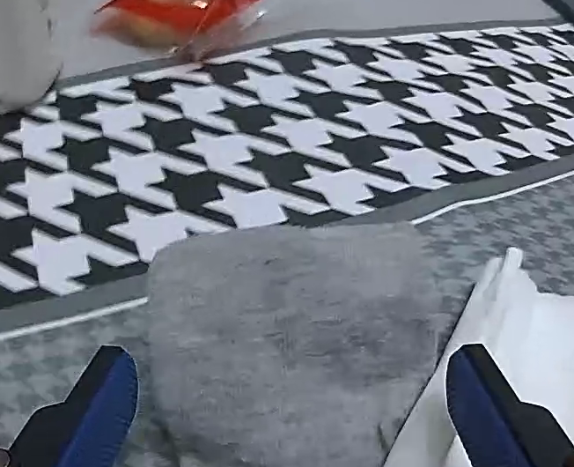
How far away from the viewer does the grey cloth seen at <295, 327> sit?
Somewhere near 13 cm.
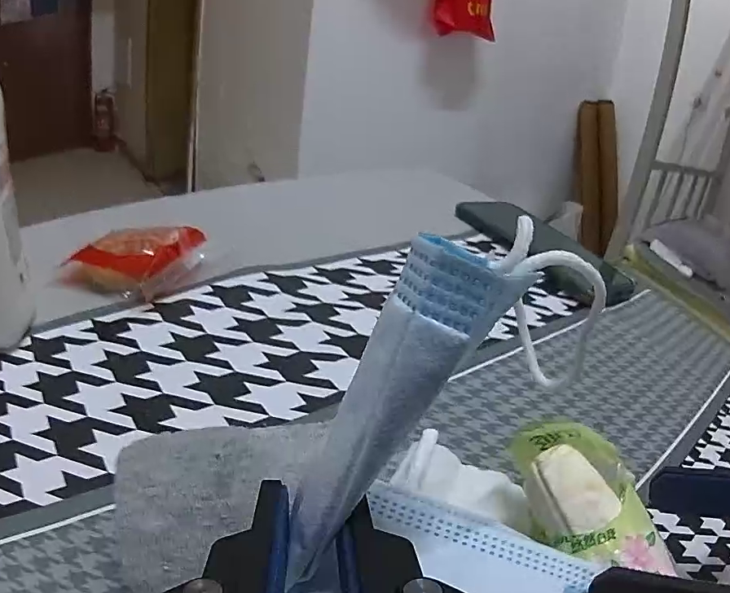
How far away from the viewer does the red snack packet seen at <138, 258> sit?
Somewhere near 26 cm.
